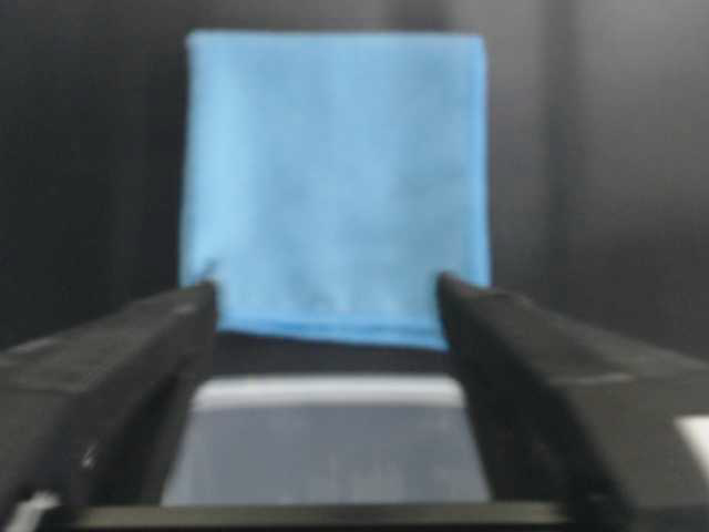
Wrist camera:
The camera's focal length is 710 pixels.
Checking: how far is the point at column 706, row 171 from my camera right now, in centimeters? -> 33.9
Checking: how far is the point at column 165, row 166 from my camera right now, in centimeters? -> 34.3
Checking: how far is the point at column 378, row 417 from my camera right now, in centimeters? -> 30.2
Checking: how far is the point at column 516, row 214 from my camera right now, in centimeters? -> 33.7
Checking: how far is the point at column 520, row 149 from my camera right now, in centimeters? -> 34.1
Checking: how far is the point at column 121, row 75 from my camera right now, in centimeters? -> 35.0
